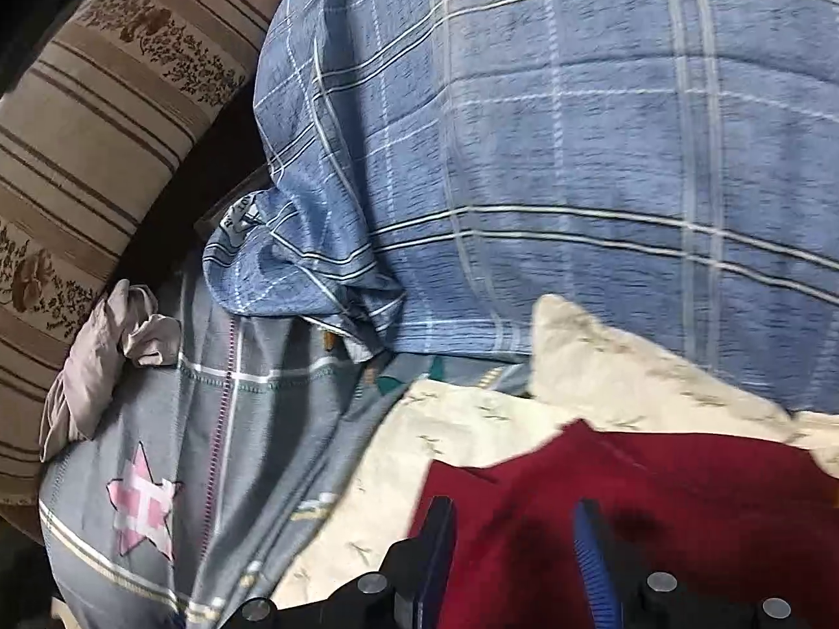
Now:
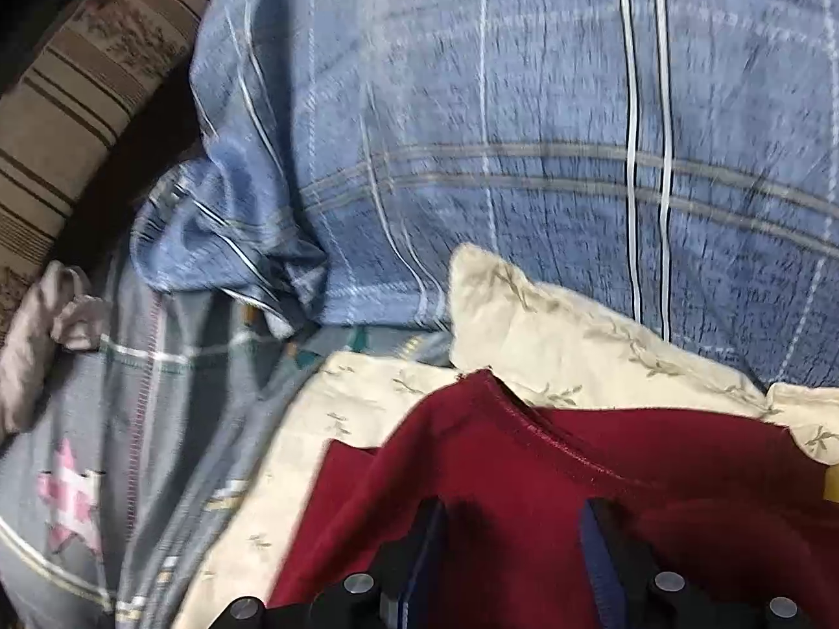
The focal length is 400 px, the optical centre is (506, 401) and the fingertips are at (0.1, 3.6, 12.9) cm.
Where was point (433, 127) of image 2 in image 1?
[515, 187]
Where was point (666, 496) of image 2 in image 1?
[708, 507]
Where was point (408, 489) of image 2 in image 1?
[511, 506]
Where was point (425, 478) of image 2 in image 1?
[521, 496]
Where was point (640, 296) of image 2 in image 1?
[692, 340]
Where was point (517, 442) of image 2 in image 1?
[591, 462]
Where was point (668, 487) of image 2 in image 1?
[711, 500]
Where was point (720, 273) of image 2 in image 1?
[757, 323]
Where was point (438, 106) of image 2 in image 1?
[518, 168]
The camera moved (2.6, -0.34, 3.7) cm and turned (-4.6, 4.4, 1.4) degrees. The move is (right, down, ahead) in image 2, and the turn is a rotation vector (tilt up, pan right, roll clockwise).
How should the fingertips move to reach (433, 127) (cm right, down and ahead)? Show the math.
In image 1: (515, 187)
Lens distortion: too large to triangulate
Estimated depth: about 19.0 cm
Right of the camera: about -4.3 cm
Down from the camera: about -16.0 cm
Offset = (right, down, depth) - fingertips = (-4.3, -16.0, 19.0) - (0.1, 3.6, 12.9) = (-4.4, -19.6, 6.1) cm
Between the fingers? no
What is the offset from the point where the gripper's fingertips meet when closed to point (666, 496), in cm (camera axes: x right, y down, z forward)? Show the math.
In image 1: (708, 507)
Lens distortion: too large to triangulate
Estimated depth: about 11.4 cm
Right of the camera: about 4.9 cm
Down from the camera: about 2.9 cm
Offset = (right, down, depth) - fingertips = (4.9, 2.9, 11.4) - (0.1, 3.6, 12.9) = (4.8, -0.7, -1.5) cm
Between the fingers? maybe
